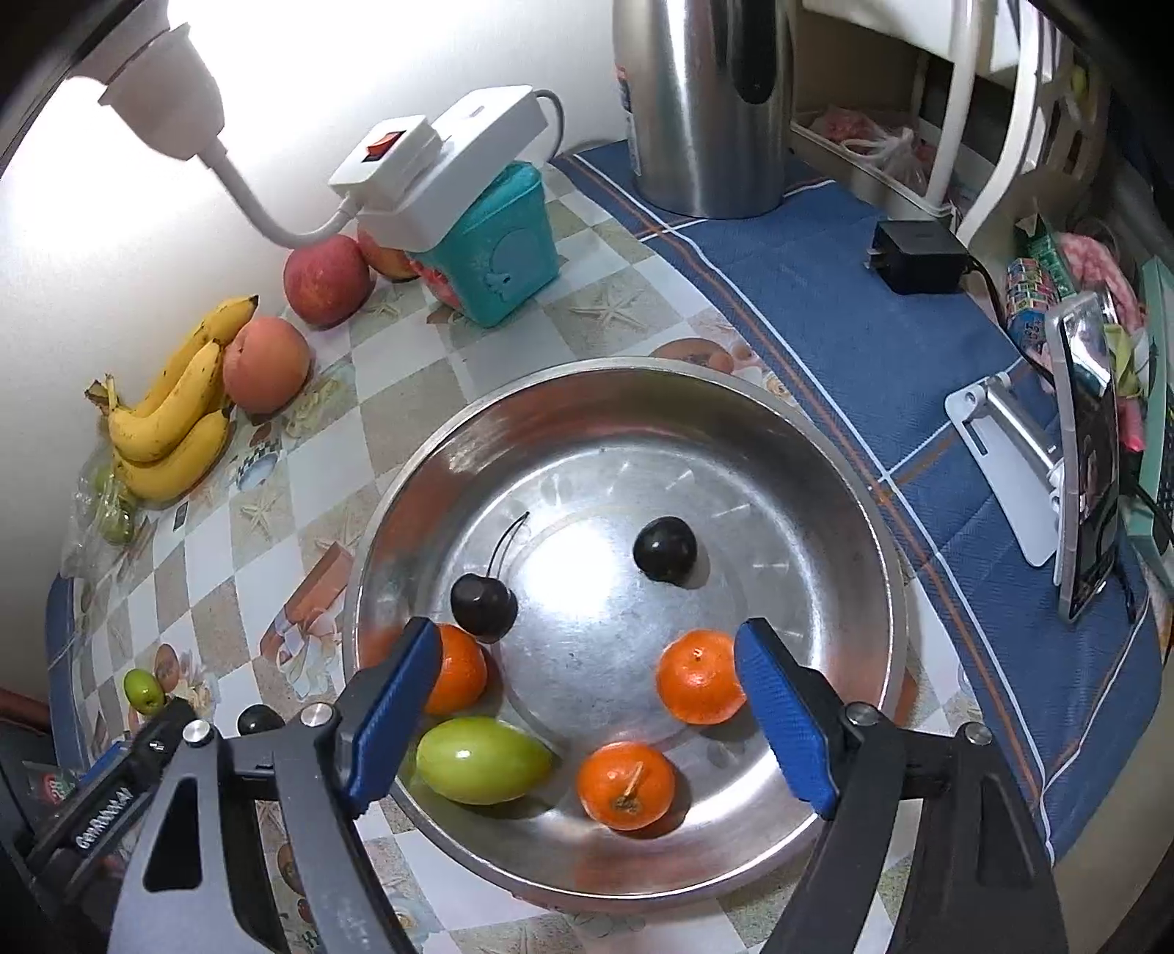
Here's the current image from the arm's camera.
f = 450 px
The estimated depth of the teal box at (499, 253) from the camera is 22.2cm.
The width of the dark round fruit at (666, 544) is 2.6cm.
Depth-wise, of the green fruit at (475, 759) and the dark round fruit at (666, 544), the nearer is the green fruit.
